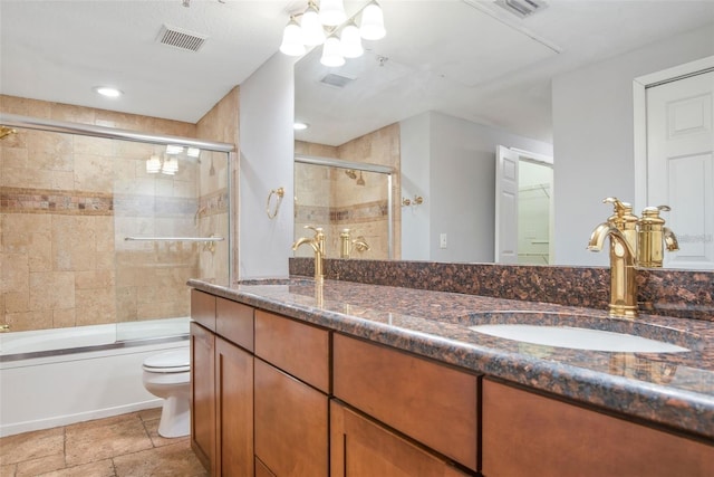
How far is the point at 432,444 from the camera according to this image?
2.15 ft

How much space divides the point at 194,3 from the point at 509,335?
2189 mm

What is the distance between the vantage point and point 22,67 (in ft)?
9.30

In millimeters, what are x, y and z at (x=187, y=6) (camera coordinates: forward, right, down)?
(2160, -869, -1194)

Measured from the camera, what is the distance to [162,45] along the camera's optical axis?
101 inches

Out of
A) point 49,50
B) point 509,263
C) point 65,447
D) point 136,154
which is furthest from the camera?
point 136,154

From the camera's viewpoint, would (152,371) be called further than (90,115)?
No

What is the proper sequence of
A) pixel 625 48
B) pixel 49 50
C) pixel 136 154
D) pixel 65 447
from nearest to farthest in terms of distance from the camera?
1. pixel 625 48
2. pixel 65 447
3. pixel 49 50
4. pixel 136 154

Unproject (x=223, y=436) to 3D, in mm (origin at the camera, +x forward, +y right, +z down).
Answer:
(1555, -494, 731)

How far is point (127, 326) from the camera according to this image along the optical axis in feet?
10.3

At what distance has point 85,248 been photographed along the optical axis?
3537mm

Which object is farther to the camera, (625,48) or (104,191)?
(104,191)

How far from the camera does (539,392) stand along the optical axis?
514 millimetres

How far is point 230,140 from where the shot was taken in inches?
125

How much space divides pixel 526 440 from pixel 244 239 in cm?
260

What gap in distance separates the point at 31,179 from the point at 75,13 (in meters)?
1.77

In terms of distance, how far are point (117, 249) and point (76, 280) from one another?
54 cm

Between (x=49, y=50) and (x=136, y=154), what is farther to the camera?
(x=136, y=154)

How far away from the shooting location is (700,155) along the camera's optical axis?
2.91ft

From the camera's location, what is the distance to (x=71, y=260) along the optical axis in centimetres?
347

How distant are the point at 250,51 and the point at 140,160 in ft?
4.64

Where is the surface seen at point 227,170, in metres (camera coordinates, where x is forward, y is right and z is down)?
(3.15, -0.98, -0.51)

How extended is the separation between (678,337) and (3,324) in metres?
4.11
